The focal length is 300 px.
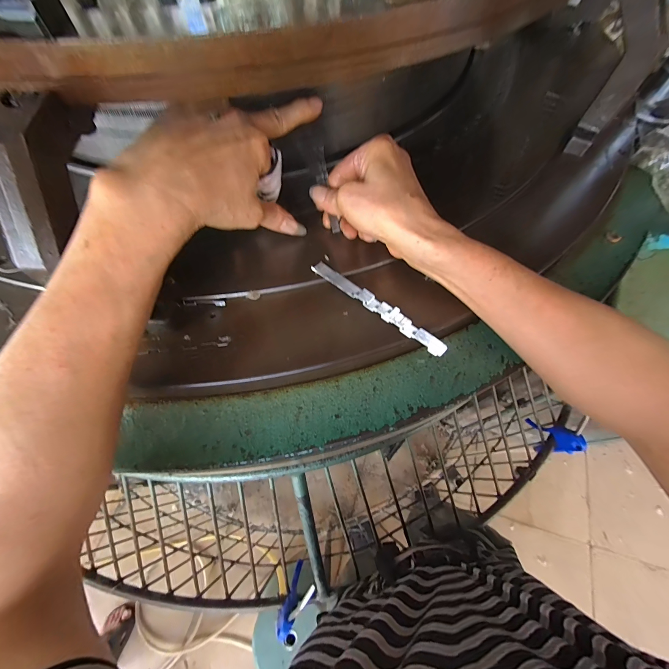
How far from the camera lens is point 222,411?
26.7 centimetres

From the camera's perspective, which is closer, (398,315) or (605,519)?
(398,315)

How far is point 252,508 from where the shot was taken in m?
1.329

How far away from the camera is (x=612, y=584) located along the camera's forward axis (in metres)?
1.260

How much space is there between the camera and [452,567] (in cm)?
40.0

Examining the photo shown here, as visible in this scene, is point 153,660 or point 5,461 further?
point 153,660

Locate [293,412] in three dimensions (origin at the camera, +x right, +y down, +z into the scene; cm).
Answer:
(-3.7, 6.9, 26.6)

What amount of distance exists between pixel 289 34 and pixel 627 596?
2041 millimetres

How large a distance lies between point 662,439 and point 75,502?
0.405 m

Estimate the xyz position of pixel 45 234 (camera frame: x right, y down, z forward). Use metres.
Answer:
(-0.167, -0.058, 0.173)

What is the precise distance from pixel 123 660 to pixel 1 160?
1736 mm

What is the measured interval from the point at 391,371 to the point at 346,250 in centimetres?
13.5

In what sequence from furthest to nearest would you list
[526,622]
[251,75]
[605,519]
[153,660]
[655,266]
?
[605,519]
[153,660]
[655,266]
[526,622]
[251,75]

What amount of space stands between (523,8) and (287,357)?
1.302ft

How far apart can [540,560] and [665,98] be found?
1.593 meters

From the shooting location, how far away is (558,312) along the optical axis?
0.231m

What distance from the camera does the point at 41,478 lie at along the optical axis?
160 millimetres

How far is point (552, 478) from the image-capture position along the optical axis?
140.9 cm

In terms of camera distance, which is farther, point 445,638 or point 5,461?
point 445,638

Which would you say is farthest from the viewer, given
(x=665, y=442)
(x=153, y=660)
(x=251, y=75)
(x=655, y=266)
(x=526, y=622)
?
(x=153, y=660)

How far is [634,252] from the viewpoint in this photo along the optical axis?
348 millimetres

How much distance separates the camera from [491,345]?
0.965 ft

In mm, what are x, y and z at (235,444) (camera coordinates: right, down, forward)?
(-83, 93, 254)
